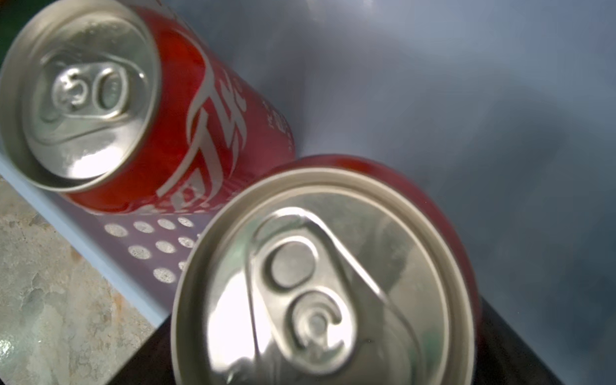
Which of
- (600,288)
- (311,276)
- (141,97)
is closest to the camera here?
(311,276)

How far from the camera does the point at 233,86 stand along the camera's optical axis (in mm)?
125

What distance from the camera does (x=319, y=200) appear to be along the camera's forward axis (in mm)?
69

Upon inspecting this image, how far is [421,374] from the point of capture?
63 millimetres

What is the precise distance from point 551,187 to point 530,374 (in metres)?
0.14

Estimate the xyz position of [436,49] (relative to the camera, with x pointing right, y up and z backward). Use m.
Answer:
(0.075, 0.077, -0.185)

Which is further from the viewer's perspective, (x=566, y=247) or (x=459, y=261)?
(x=566, y=247)

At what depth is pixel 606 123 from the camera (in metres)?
0.16

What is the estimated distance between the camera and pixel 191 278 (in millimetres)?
72

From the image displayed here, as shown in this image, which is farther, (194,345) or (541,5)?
(541,5)

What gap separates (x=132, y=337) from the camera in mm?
217

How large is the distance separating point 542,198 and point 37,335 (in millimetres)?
316

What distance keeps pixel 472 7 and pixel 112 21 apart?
181mm

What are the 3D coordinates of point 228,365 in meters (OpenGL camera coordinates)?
(-0.015, -0.031, -0.068)

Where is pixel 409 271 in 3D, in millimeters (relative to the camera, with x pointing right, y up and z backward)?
(20, -14, -65)

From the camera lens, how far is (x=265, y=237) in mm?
70

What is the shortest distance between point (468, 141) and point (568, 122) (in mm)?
50

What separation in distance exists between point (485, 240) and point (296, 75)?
0.14 metres

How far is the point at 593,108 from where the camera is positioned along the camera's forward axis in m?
0.16

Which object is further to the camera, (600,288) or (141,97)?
(600,288)

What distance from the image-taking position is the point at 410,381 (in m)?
0.06

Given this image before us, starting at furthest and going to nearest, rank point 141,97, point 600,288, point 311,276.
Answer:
point 600,288 > point 141,97 > point 311,276
